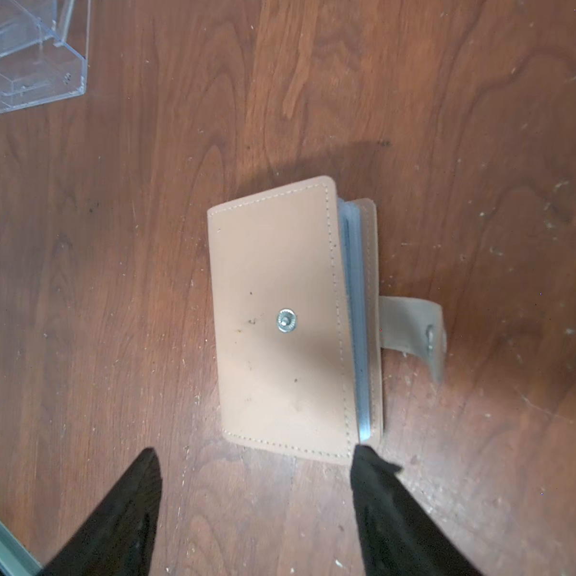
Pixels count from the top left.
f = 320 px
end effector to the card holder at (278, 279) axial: 2.1 in.
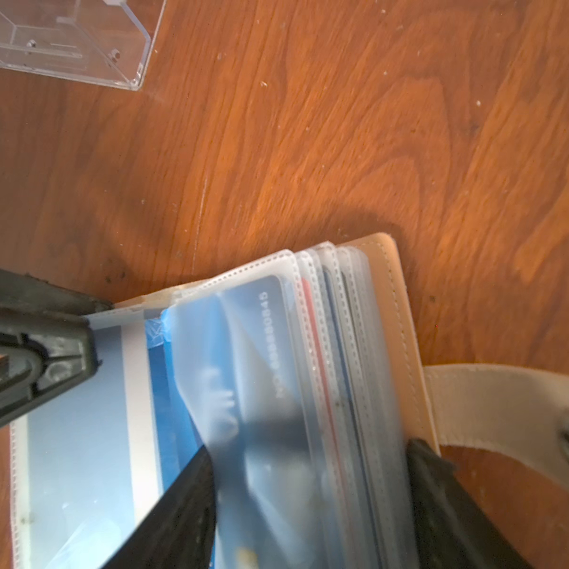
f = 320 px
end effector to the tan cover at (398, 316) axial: 0.7 in.
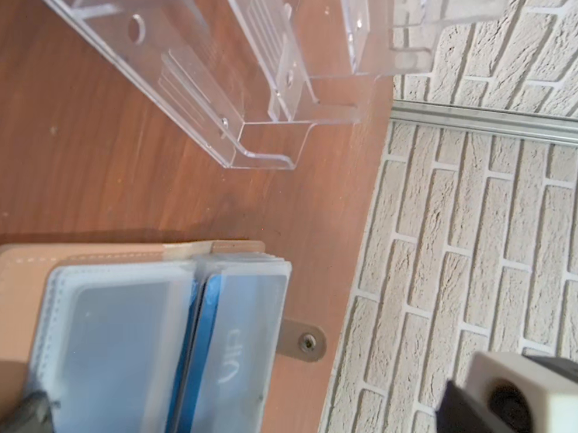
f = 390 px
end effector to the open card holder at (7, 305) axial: 0.2 in.
